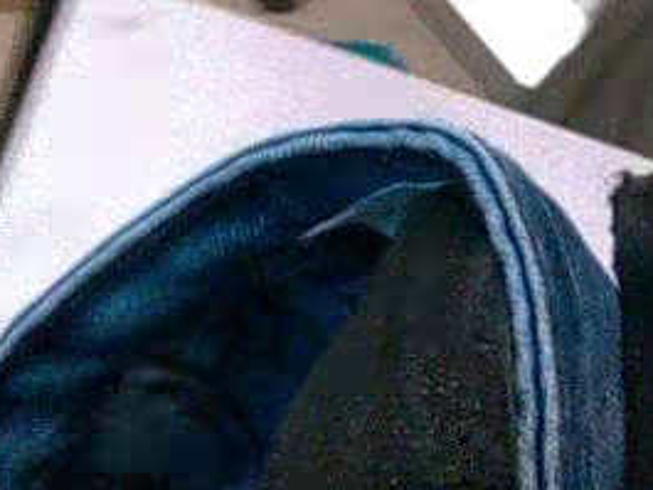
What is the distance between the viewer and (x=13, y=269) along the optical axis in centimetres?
30.8

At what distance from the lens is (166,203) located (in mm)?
108

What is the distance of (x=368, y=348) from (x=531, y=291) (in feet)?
0.039

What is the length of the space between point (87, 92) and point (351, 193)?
28.9cm

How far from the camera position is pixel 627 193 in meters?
0.085

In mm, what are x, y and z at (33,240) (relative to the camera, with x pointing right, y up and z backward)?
(-87, 3, -318)

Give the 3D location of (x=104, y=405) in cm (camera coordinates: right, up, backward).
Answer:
(-2.8, -2.0, -13.8)

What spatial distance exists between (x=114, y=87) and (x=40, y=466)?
0.832 feet

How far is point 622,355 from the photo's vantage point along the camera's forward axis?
0.073 meters

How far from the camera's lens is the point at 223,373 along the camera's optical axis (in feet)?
0.446

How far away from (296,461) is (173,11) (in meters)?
0.377

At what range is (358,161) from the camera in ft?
0.301

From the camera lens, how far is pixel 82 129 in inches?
14.05

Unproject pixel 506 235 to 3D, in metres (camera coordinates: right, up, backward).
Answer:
(0.013, 0.001, -0.073)

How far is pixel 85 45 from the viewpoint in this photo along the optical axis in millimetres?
386

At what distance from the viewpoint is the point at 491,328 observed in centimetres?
6.7
